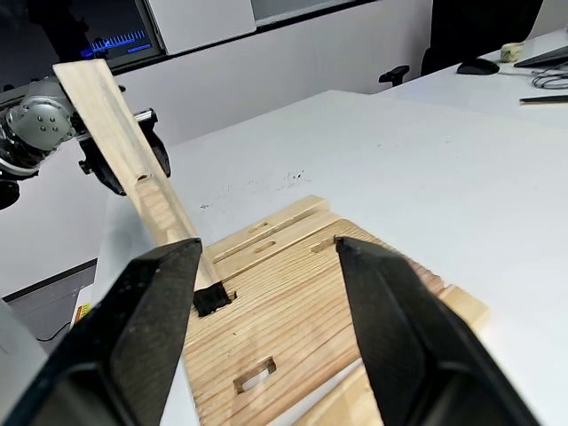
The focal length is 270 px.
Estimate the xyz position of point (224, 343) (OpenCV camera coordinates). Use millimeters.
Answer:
(-48, 100, 236)

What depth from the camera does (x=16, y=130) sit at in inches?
11.98

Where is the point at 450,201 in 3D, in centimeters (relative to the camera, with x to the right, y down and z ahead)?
(22.4, -3.5, 35.4)

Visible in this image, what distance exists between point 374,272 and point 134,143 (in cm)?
23.3

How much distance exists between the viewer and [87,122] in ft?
0.69

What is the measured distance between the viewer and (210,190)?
0.55 m

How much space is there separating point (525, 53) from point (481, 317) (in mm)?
1000

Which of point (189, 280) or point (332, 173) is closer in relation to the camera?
point (189, 280)

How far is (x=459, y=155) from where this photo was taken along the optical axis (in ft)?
1.43

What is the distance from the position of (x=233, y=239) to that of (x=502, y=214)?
1.098 ft

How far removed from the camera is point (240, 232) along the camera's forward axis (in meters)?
0.39

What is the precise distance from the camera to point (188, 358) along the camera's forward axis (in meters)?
0.23

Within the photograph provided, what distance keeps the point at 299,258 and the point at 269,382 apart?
0.437ft

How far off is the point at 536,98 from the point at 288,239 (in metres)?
0.60

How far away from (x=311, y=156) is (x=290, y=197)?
0.15 metres

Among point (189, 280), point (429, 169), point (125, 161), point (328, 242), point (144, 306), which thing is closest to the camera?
point (144, 306)

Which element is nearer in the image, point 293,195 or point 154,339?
point 154,339

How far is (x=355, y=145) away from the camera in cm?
55.7

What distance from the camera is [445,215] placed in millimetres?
338

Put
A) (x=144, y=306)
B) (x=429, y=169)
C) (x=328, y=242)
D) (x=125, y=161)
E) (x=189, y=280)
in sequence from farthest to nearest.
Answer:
1. (x=429, y=169)
2. (x=328, y=242)
3. (x=125, y=161)
4. (x=189, y=280)
5. (x=144, y=306)

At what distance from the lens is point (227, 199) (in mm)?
508

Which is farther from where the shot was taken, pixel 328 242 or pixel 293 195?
pixel 293 195

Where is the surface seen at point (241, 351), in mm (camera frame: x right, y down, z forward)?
(-32, 103, 227)
